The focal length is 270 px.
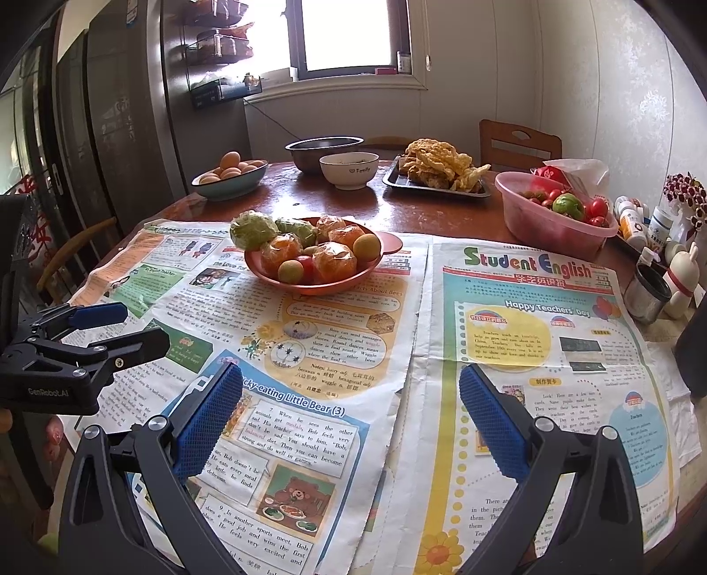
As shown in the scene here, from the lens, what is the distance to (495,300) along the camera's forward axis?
24.1 centimetres

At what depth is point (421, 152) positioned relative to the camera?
1.547ft

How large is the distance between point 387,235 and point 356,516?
0.865 ft

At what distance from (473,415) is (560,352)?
0.162 metres

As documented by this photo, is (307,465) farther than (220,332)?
No

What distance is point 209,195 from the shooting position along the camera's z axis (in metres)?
0.499

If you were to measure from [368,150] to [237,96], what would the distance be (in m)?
0.688

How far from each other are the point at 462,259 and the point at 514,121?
1282 mm

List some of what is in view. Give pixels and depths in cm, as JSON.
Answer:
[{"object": "orange plate", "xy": [354, 281], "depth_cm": 23.5}]

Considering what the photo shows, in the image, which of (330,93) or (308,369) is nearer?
(308,369)

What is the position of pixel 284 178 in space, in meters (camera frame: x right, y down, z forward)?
(-0.158, -0.272, 0.599)

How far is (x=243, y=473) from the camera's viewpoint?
0.431 feet

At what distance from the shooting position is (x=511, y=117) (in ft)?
3.202

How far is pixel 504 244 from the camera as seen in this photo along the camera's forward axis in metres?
0.297

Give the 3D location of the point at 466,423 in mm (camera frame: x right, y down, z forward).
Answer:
(76, 87, 153)

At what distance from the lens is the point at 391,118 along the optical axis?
1110 mm

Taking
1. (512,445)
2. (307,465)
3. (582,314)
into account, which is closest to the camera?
(512,445)

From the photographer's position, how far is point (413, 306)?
0.789 ft
